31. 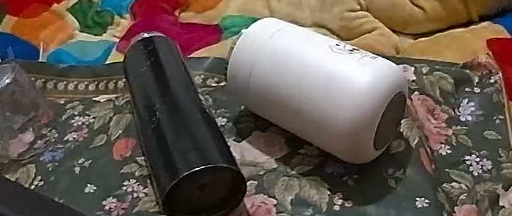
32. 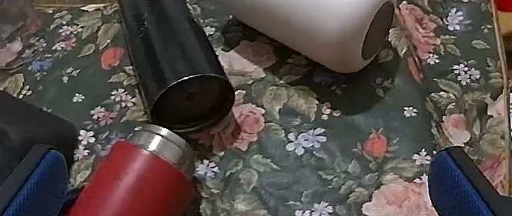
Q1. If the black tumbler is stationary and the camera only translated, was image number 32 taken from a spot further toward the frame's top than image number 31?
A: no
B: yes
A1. A

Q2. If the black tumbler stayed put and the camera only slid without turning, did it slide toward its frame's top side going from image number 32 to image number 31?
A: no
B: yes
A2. B

